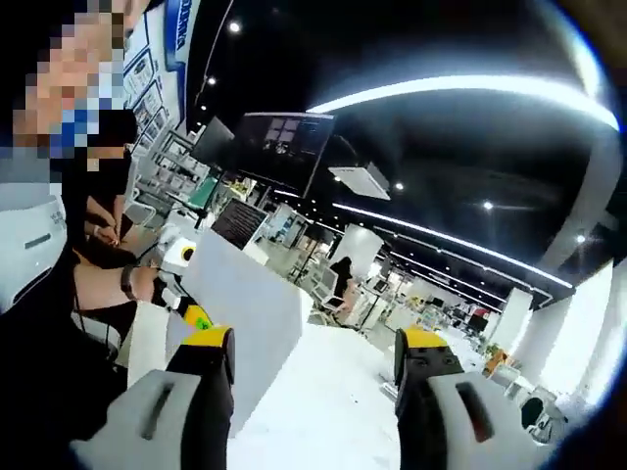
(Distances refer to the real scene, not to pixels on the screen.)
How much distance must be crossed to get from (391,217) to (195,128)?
562.6cm

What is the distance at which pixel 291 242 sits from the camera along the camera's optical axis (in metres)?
5.40

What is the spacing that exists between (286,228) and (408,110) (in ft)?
13.93

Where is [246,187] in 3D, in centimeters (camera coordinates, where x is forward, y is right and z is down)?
(337.7, -117.8, -87.0)

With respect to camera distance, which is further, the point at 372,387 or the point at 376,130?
the point at 376,130

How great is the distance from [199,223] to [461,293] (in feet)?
21.63

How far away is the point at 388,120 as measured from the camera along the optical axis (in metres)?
2.16

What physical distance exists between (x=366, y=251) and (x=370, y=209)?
155.6 cm

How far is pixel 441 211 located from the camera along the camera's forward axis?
3263 millimetres

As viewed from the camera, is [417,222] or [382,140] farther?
[417,222]

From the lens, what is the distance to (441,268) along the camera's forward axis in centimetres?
529.3

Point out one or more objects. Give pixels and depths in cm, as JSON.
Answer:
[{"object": "white table", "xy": [333, 392], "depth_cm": 48.9}]

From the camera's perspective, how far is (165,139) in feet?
11.42

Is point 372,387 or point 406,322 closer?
point 372,387

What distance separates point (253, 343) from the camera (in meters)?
0.22

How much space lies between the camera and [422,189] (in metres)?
3.05

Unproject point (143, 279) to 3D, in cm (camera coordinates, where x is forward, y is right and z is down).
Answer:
(26.2, -29.7, 7.3)

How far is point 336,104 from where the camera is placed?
6.249 ft
